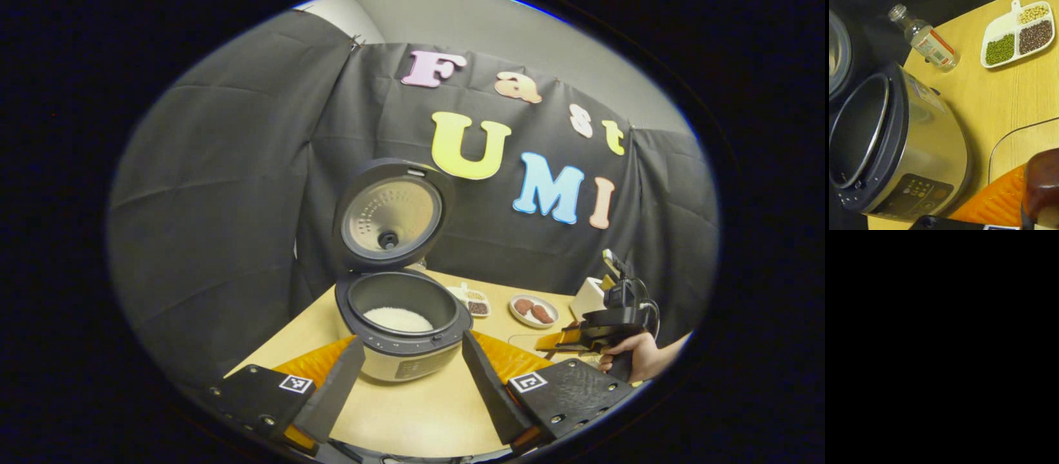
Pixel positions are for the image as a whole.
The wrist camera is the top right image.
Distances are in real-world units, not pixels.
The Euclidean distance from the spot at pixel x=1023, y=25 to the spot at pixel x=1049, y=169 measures 41.0 centimeters.
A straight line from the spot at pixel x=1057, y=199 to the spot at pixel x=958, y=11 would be 66.7 centimeters long.
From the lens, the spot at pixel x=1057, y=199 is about 7.0 centimeters away.
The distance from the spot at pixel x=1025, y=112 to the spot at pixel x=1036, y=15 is 22.8 centimeters.
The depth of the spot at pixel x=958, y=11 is 62.5 centimeters.
